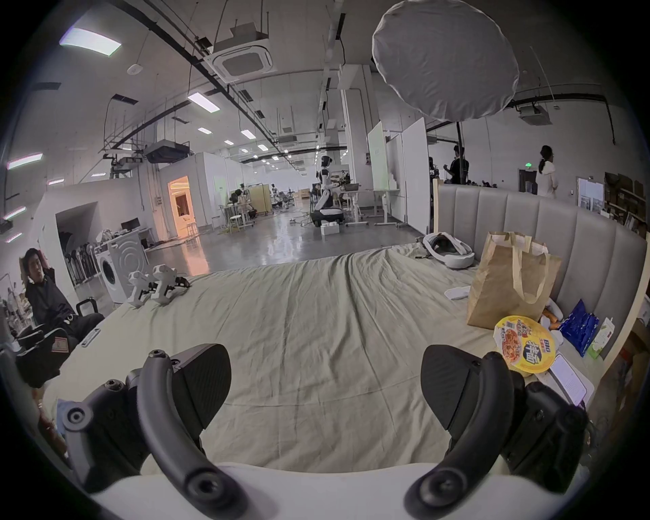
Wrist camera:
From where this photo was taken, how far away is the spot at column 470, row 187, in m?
approximately 0.694 m
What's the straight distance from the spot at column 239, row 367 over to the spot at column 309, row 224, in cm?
approximately 432.8 cm
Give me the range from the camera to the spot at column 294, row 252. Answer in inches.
approximately 114.3 in
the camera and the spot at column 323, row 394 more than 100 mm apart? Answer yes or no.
yes
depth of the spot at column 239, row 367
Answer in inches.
approximately 15.2 in
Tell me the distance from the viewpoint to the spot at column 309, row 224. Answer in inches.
approximately 179.6 in
